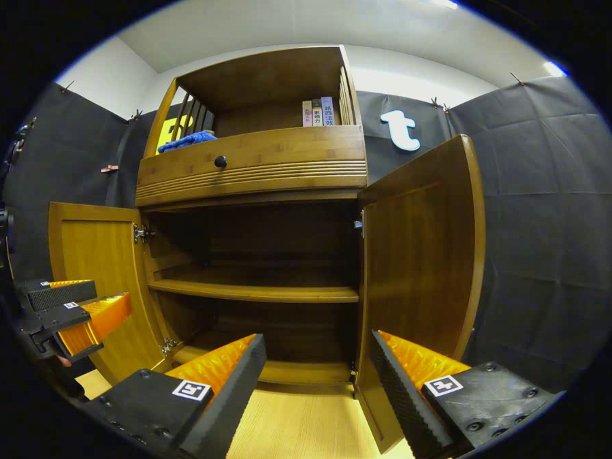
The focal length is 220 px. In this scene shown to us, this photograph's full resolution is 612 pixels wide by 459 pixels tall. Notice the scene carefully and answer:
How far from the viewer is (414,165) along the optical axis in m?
0.179

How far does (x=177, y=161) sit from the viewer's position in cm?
42.7

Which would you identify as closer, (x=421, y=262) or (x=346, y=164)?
(x=421, y=262)

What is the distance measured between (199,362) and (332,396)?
23.11 inches

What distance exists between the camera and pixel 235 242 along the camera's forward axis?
0.831m

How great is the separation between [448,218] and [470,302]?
71mm

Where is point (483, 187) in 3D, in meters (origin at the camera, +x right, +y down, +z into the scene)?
(0.857, -0.244, 0.779)

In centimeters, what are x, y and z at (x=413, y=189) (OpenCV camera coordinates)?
(10.4, -4.5, 18.9)

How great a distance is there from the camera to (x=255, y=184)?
40.7 cm

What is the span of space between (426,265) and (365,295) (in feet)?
0.740

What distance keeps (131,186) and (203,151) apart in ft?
2.766

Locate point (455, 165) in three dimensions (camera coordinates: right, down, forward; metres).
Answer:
(0.103, -0.052, 0.120)

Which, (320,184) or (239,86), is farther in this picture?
(239,86)

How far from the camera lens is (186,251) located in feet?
2.236

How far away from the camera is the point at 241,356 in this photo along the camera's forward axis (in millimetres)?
108

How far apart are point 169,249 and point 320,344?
0.609 metres

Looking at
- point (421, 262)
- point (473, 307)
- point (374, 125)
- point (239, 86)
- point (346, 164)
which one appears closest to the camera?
point (473, 307)

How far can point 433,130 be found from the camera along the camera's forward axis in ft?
3.225

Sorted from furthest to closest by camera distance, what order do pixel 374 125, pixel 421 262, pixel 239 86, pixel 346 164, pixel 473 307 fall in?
1. pixel 374 125
2. pixel 239 86
3. pixel 346 164
4. pixel 421 262
5. pixel 473 307

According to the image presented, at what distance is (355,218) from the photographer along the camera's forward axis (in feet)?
1.422

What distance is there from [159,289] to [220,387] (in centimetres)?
52.6

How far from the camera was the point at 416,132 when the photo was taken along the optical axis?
97.7cm

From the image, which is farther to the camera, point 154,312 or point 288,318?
point 288,318
